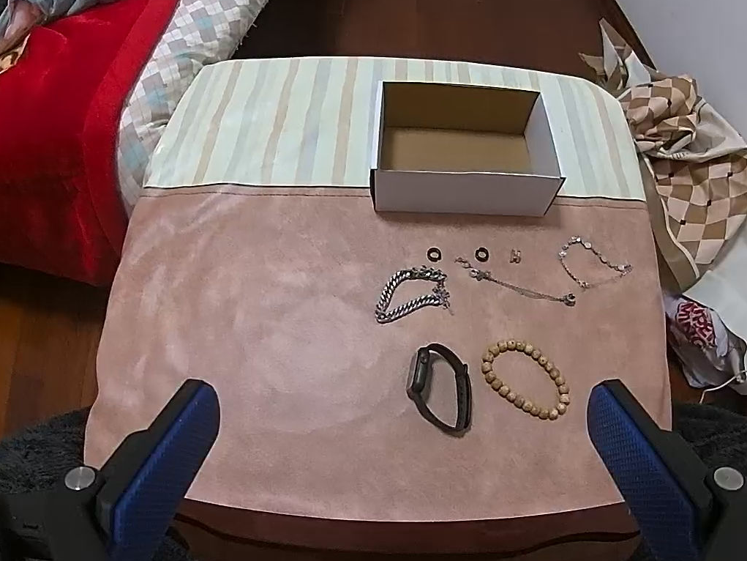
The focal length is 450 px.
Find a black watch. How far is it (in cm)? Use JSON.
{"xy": [419, 370], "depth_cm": 35.6}
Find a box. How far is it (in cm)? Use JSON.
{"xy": [452, 149], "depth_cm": 49.5}
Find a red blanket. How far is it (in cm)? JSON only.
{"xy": [17, 182], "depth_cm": 46.7}
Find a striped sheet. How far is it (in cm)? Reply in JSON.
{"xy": [289, 123], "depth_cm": 50.7}
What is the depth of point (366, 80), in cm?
54.5
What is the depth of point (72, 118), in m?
0.444
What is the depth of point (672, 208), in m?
0.781
